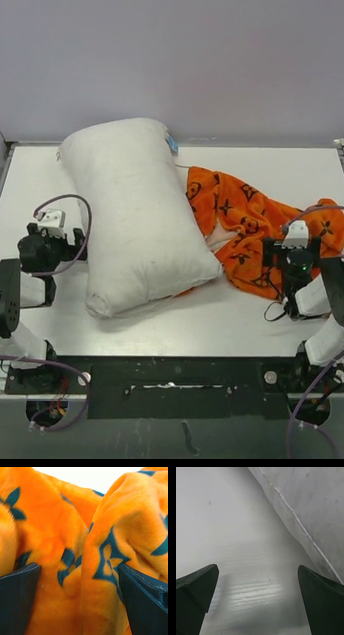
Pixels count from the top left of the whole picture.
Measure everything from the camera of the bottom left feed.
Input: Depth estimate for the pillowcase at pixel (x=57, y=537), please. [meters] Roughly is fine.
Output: 0.15 meters
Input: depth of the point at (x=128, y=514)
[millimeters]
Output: 116 millimeters
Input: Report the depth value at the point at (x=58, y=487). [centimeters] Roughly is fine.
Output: 17 centimeters
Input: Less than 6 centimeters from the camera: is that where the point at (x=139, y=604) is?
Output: no
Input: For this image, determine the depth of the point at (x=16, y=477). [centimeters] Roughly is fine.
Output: 16 centimeters
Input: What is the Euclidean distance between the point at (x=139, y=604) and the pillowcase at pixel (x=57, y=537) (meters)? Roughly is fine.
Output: 0.10 meters
